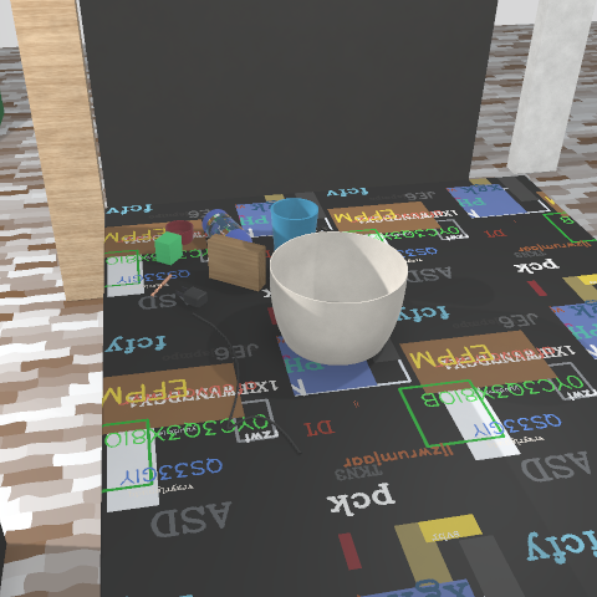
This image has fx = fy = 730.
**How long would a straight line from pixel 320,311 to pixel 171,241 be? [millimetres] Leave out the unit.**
332

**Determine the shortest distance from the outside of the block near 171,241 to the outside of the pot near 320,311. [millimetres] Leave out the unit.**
205

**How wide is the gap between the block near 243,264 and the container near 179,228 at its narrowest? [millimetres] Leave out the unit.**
92

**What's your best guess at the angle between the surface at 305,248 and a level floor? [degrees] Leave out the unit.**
88

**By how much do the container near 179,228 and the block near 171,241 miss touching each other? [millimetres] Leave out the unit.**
19

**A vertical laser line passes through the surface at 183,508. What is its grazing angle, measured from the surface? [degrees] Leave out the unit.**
90

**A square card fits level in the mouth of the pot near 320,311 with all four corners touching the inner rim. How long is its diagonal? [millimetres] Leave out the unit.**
166

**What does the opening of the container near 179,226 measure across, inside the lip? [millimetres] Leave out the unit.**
41

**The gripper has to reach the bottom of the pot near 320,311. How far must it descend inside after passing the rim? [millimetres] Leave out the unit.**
100

